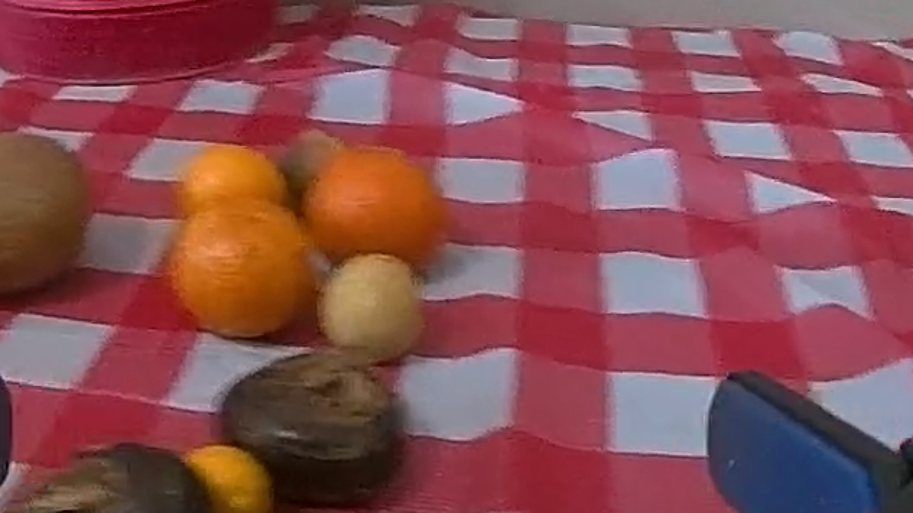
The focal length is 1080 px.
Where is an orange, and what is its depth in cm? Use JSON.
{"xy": [243, 255], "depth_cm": 27.8}
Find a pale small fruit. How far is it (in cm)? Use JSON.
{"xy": [371, 307], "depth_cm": 27.0}
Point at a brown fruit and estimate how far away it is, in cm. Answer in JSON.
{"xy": [2, 203], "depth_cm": 29.1}
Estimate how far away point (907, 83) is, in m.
0.472
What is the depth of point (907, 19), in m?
0.552
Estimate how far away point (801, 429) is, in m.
0.106
